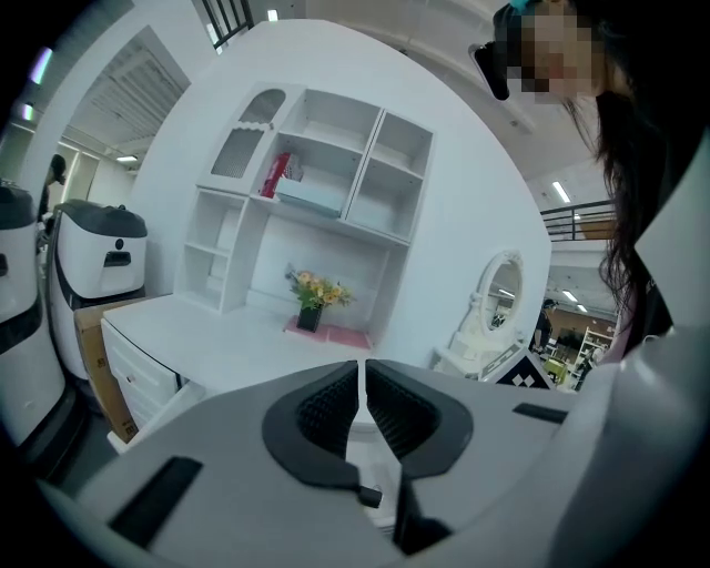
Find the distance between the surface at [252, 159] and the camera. 20.9 inches
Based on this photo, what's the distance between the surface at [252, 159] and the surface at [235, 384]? 31.4 inches
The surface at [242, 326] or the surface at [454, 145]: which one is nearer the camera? the surface at [242, 326]
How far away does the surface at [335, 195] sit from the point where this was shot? 21.7 inches
